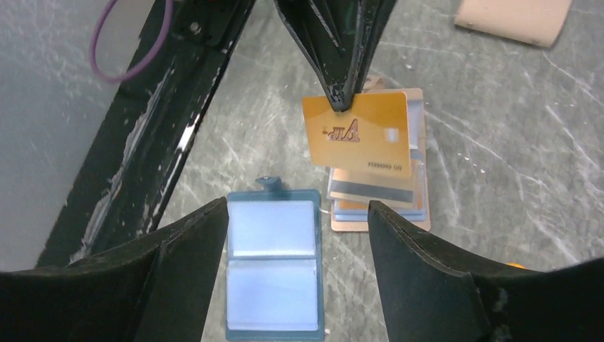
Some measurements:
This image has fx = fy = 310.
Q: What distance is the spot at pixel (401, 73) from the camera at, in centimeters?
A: 36.1cm.
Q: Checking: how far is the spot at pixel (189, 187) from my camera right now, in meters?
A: 0.367m.
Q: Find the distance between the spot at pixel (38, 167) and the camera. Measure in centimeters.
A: 38.9cm.
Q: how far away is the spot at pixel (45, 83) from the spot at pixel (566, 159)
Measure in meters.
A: 0.642m.
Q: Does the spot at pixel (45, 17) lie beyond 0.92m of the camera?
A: No.
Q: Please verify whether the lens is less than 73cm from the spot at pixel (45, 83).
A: Yes.
